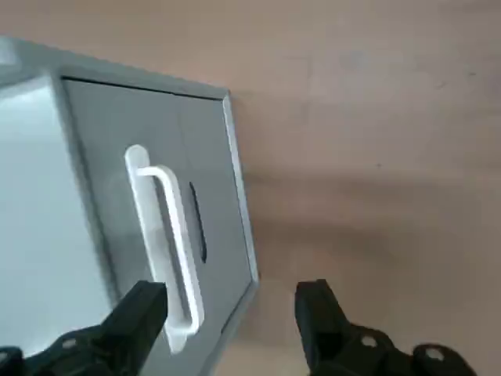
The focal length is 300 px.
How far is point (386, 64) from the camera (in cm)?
41.9
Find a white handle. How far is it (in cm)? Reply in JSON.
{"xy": [180, 328], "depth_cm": 28.9}
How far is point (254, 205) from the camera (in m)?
0.52
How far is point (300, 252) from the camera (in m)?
0.52
